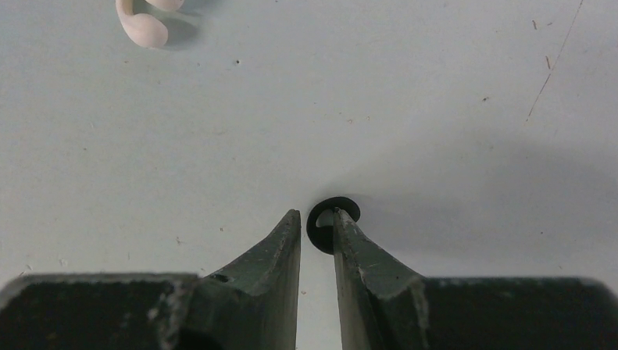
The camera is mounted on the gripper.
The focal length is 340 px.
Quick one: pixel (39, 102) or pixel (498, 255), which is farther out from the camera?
pixel (498, 255)
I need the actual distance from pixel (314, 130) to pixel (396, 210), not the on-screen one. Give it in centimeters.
roughly 5.7 centimeters
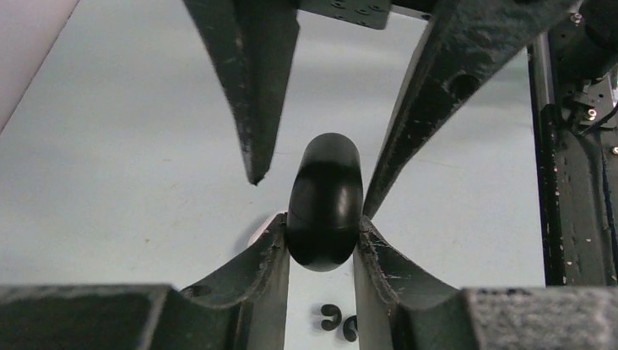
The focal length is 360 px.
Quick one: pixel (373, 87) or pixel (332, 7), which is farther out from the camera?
pixel (373, 87)
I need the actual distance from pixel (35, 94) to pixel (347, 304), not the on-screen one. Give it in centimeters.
roughly 52.1 centimeters
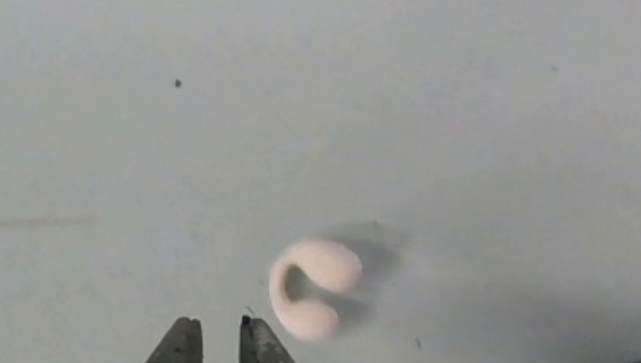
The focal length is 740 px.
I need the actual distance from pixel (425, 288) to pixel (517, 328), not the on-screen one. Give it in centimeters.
roughly 3.0 centimeters
